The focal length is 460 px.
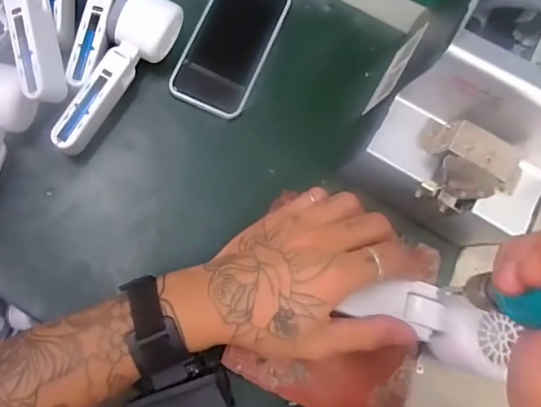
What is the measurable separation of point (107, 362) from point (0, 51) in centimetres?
26.8

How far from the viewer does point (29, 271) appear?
0.367m

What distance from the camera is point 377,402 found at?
0.370 meters

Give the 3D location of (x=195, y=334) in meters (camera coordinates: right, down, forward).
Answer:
(-0.053, 0.086, 0.320)

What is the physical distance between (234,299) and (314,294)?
52 millimetres

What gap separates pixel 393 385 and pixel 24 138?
1.159ft

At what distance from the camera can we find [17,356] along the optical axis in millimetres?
301

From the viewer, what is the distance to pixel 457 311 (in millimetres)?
373

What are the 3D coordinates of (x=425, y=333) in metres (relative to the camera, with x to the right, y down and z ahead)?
(0.100, 0.085, 0.363)

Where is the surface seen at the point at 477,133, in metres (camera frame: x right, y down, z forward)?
(0.137, -0.052, 0.349)

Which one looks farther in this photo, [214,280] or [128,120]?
[128,120]

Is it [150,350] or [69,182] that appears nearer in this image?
[150,350]

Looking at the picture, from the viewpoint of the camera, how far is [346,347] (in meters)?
0.340

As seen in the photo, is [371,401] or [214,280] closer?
[214,280]

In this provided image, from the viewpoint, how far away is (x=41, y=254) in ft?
1.219

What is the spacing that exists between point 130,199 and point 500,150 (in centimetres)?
28.0

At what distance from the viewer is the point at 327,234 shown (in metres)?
0.334

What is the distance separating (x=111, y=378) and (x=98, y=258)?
0.108 meters

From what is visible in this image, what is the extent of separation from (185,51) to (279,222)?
0.189 m

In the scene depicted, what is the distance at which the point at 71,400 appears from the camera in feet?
0.994

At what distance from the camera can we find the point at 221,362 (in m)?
0.357
